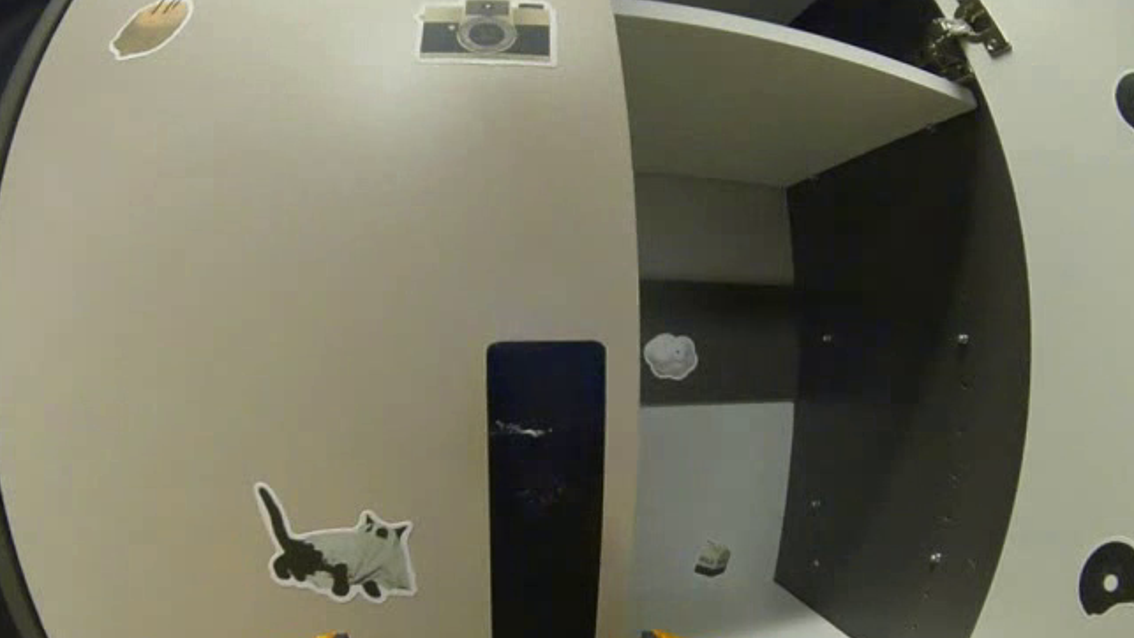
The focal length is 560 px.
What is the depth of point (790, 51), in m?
0.20
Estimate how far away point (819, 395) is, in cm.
42.4
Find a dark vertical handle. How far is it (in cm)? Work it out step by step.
Location: (545, 374)
Edge pixels: (491, 543), (600, 543)
Span in the image = 600 − 491 = 109 px
Actual span ≈ 2.8 cm
Distance = focal length × actual span / span in the image = 560 × 2.8 / 109 = 14.4 cm
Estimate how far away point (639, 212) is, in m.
0.44
